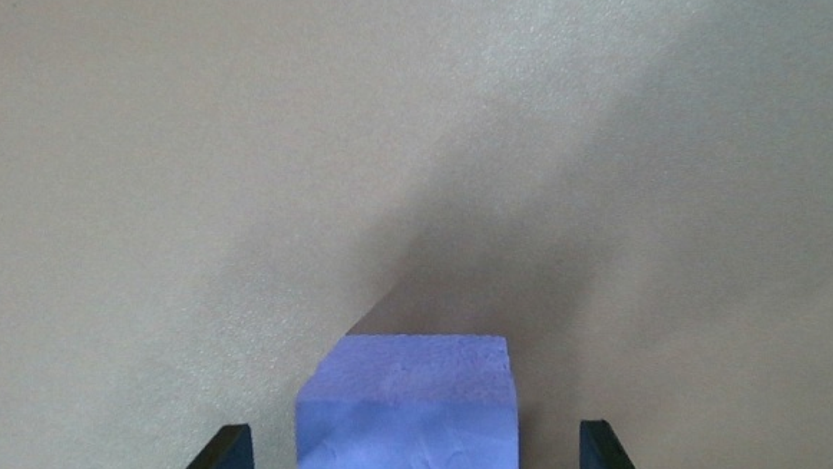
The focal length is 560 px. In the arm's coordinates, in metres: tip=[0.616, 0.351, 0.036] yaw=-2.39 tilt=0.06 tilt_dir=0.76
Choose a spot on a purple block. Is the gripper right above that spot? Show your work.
Purple block: pixel (407, 463)
Going straight down, the gripper lands at: (418, 429)
Error right in the image ≈ -0.001 m
Error up in the image ≈ -0.003 m
Image right, in the arm's axes = (cos(yaw), sin(yaw)) = (cos(-2.39), sin(-2.39)) = (-0.731, -0.683)
Image up, in the arm's axes = (-sin(yaw), cos(yaw)) = (0.683, -0.731)
Move = error right × image right + error up × image up = -0.001 × (-0.731, -0.683) + (-0.003) × (0.683, -0.731) = (-0.001, 0.003) m
Goal = tip + move = (0.616, 0.351) + (-0.001, 0.003) = (0.615, 0.354) m
Length of the move = √((-0.001)² + 0.003²) = 0.003 m
Lined up (within 0.02 m)? 0.003 < 0.02, so yes
